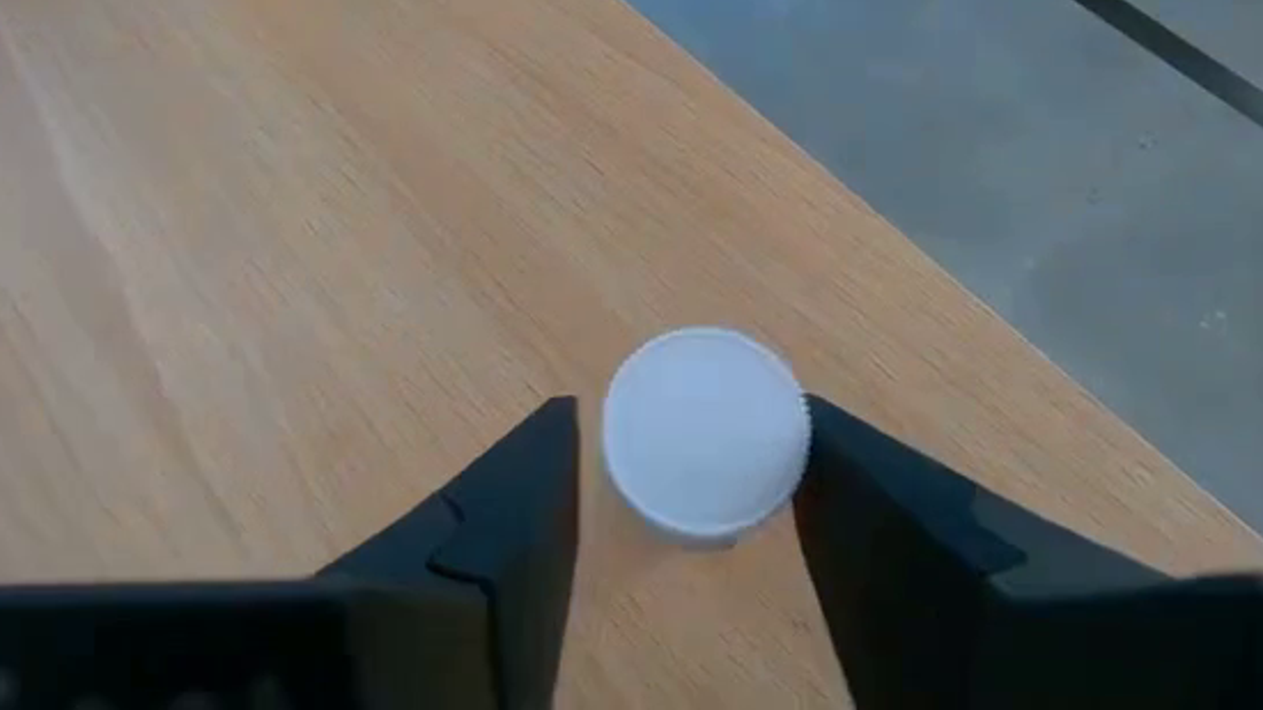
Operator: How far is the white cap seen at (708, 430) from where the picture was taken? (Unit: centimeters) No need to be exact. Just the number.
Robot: 9
